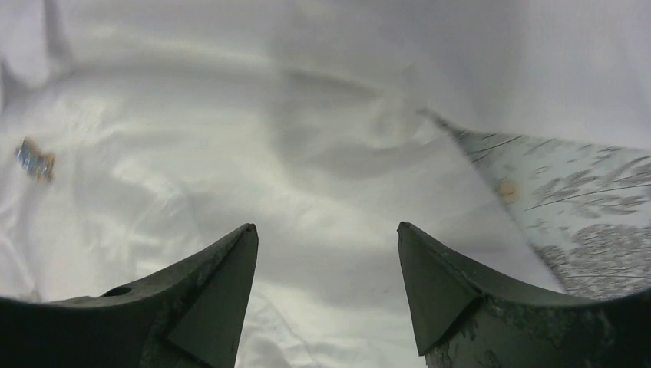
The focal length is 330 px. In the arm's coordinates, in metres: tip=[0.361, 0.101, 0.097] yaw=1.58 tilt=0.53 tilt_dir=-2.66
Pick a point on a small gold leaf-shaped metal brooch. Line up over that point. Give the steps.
Small gold leaf-shaped metal brooch: at (37, 161)
Spot straight below the gripper: (360, 165)
Error right in the picture ≈ -0.307 m
Error up in the picture ≈ -0.022 m
Picture right, in the arm's axes = (cos(yaw), sin(yaw)) = (cos(1.58), sin(1.58)) = (-0.009, 1.000)
Picture up, in the arm's axes = (-sin(yaw), cos(yaw)) = (-1.000, -0.009)
Move = error right × picture right + error up × picture up = -0.307 × (-0.009, 1.000) + (-0.022) × (-1.000, -0.009) = (0.025, -0.307) m
Goal = tip + move = (0.361, 0.101) + (0.025, -0.307) = (0.386, -0.206) m
Distance to move = √(0.025² + (-0.307)²) = 0.308 m
Lined up to begin with (within 0.02 m)? 0.308 ≥ 0.02, so no
